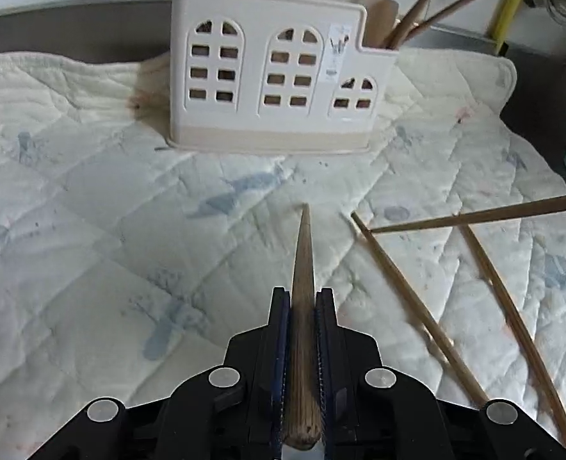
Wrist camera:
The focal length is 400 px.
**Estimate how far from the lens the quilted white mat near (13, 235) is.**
~23.2 cm

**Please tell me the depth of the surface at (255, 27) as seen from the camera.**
~26.3 cm

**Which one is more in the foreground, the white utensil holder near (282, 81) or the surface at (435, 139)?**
The white utensil holder near (282, 81)

